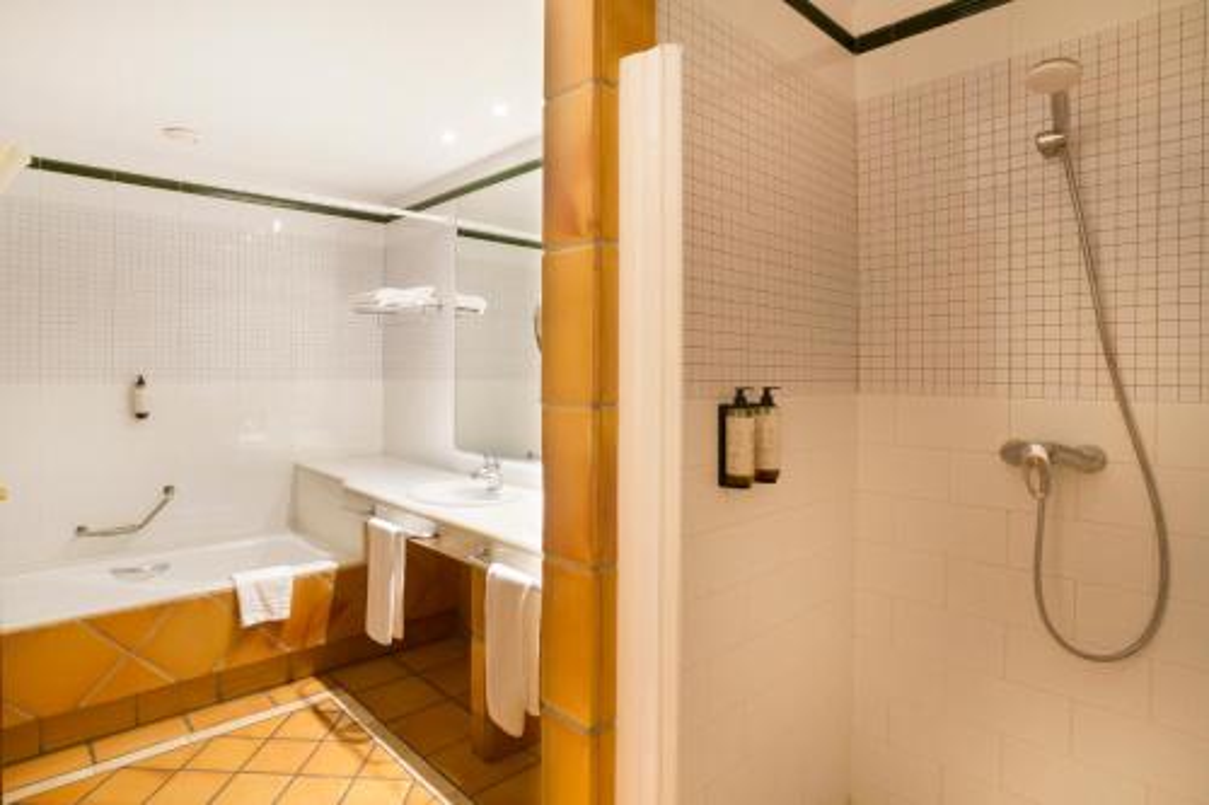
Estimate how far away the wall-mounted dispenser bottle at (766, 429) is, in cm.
133.4
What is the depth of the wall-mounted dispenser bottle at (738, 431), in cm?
129.0
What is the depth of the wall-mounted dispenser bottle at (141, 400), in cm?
295.3
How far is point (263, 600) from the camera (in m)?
2.459
